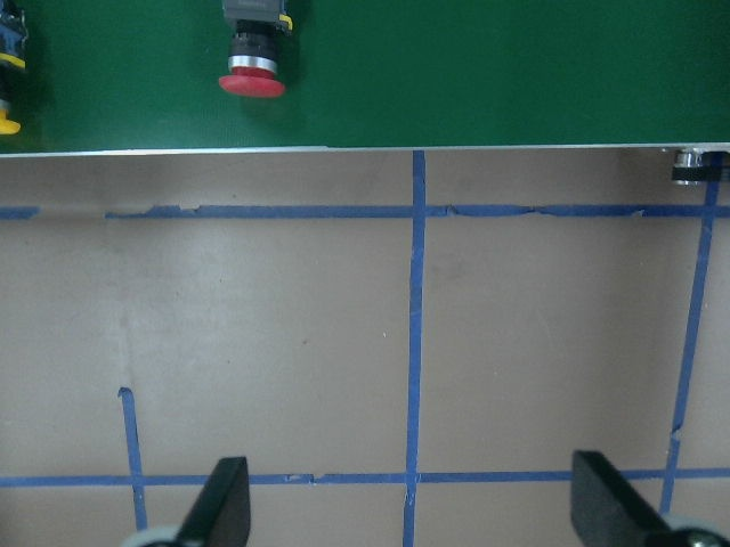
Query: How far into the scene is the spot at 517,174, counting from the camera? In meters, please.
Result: Somewhere near 0.420 meters.
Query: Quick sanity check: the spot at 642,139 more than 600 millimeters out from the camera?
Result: No
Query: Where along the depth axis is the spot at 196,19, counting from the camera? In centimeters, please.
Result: Approximately 32.8 centimeters.
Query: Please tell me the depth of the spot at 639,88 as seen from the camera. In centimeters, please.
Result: It's roughly 33.9 centimeters from the lens.
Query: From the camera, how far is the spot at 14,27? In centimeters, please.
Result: Somewhere near 32.0 centimeters.
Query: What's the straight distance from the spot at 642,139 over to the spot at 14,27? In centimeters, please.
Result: My estimate is 39.9 centimeters.
